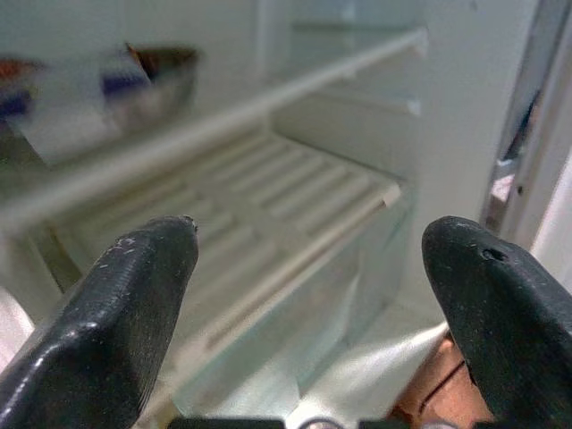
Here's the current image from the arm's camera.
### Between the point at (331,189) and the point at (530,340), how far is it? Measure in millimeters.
about 374 mm

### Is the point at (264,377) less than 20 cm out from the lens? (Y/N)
N

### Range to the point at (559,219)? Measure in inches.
about 14.7 in

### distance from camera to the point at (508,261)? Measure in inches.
about 2.8 in

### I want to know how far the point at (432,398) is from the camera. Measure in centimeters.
about 54.3 cm

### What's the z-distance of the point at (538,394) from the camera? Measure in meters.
about 0.060 m

